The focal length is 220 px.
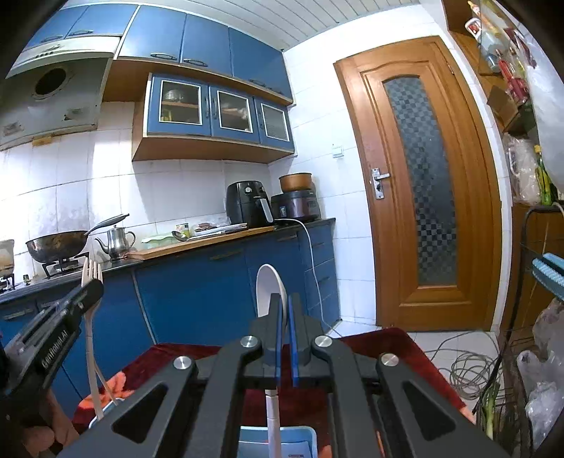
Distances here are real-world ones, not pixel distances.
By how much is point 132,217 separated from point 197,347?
0.902 m

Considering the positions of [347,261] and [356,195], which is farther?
[347,261]

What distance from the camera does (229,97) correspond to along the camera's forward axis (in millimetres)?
1066

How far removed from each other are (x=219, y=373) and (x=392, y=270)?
1304 millimetres

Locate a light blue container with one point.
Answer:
(303, 432)

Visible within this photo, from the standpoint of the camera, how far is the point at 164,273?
63.9 cm

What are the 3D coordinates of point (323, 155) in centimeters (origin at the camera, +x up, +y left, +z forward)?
(61.9, -28.6, 140.2)

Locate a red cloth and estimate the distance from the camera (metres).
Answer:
(384, 347), 0.317 metres

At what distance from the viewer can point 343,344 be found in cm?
7.6

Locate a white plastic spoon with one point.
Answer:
(268, 289)

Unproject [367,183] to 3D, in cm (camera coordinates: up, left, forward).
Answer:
(36.7, -50.8, 119.2)

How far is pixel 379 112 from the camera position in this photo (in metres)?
1.015

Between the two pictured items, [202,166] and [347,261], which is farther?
[347,261]

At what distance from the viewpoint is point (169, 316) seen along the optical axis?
640 millimetres

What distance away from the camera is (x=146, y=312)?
1.900 feet

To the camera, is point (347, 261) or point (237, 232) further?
point (347, 261)

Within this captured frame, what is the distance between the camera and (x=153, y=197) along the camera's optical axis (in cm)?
104.0

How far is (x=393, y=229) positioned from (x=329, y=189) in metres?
0.532

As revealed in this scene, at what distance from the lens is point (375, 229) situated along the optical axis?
1.207 meters

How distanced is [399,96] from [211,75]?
1.100 meters
